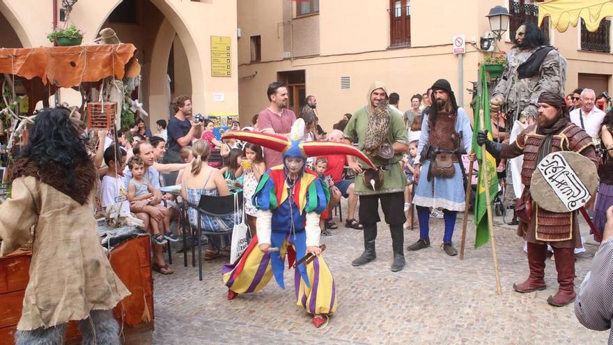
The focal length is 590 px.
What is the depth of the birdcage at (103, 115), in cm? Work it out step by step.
Edge pixels: (86, 115), (116, 115)
Physical size ≈ 24.6 cm
Apparent size = 116 − 86 = 30 px
Depth = focal length × physical size ÷ apparent size = 590 × 24.6 ÷ 30 = 483.8 cm
